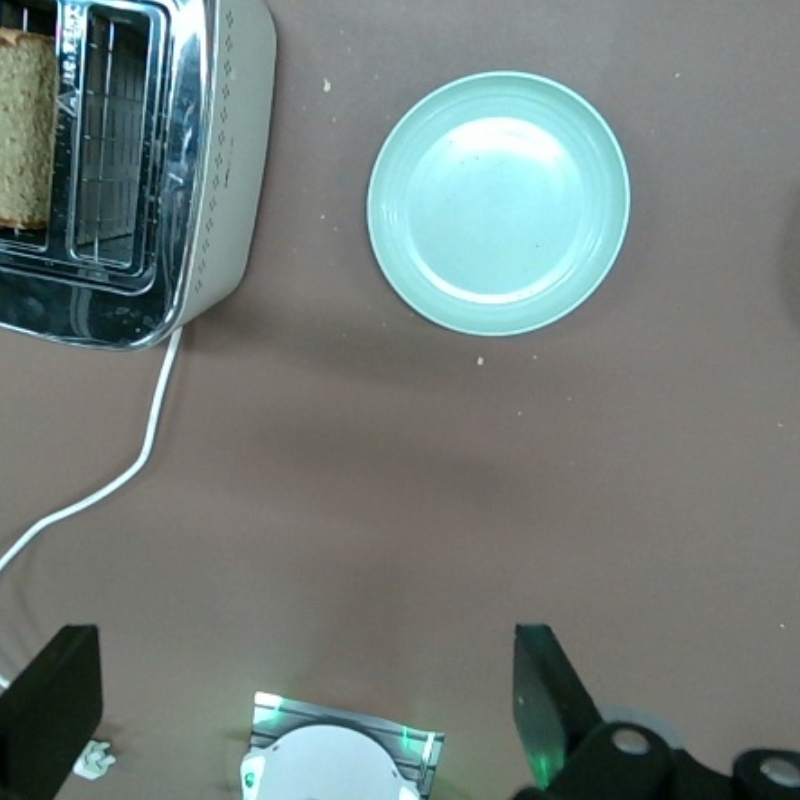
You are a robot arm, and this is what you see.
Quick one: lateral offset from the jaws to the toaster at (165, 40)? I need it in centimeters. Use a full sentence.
The arm's lateral step to align the jaws with the toaster at (165, 40) is 9.2 centimeters left.

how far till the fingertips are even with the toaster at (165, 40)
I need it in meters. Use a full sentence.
Moving straight along its axis, the tool tip reaches the level of the toaster at (165, 40) after 0.229 meters.

